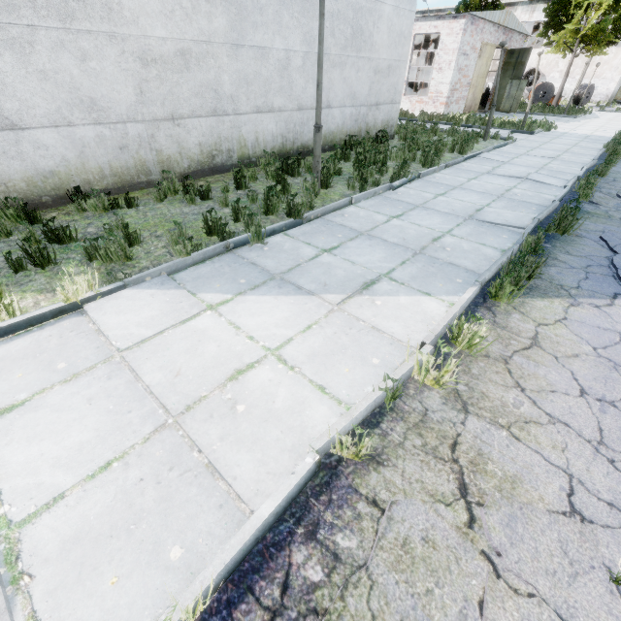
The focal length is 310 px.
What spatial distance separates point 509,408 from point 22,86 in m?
7.94

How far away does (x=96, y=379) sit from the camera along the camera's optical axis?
8.70 feet

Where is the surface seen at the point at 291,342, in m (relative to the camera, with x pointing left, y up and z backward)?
(0.19, -0.31, -3.08)

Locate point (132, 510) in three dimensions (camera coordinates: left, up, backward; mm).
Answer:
(1074, -1208, -1872)

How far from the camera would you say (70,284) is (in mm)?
3311

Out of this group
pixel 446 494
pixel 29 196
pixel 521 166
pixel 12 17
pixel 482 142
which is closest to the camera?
pixel 446 494

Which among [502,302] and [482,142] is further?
[482,142]

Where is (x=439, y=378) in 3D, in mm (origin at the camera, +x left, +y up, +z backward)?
(-1072, -571, -2590)

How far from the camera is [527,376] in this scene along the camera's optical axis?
110 inches

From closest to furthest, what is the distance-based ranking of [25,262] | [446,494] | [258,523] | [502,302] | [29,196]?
[258,523] < [446,494] < [502,302] < [25,262] < [29,196]

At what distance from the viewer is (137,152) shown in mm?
6477

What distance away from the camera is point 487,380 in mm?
2746

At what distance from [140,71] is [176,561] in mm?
7731

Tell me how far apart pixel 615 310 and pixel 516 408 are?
2346 mm

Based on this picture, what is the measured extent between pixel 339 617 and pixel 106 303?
3451 millimetres

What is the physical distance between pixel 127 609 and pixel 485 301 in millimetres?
4050

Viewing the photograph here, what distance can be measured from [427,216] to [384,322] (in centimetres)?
353

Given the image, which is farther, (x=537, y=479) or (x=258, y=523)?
(x=537, y=479)

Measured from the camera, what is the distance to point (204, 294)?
3.70 meters

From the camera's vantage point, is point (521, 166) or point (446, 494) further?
point (521, 166)

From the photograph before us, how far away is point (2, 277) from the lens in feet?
12.7

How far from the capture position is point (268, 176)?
7516 millimetres

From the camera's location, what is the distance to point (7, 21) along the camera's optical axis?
4.55 meters
